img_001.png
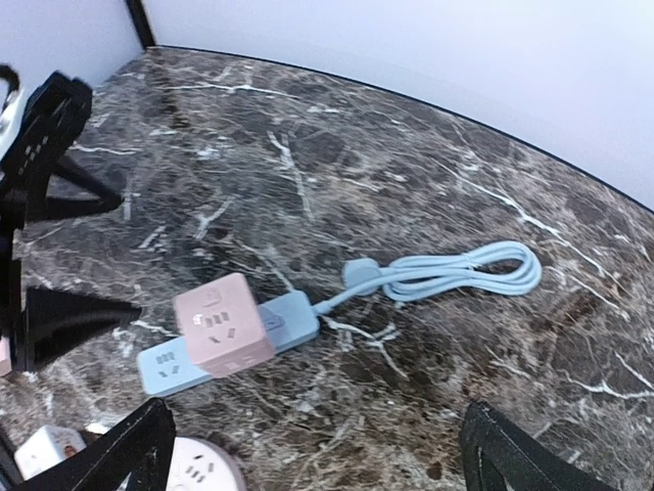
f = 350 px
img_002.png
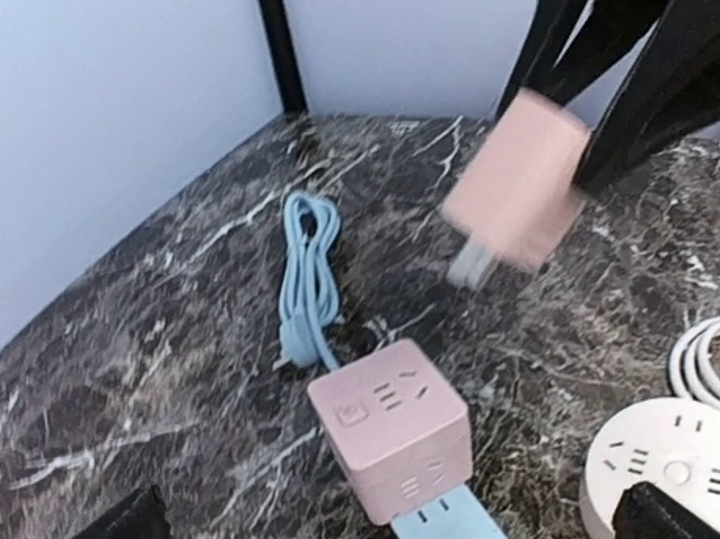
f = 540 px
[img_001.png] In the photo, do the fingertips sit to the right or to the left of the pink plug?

right

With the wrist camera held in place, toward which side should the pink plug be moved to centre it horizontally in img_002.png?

left

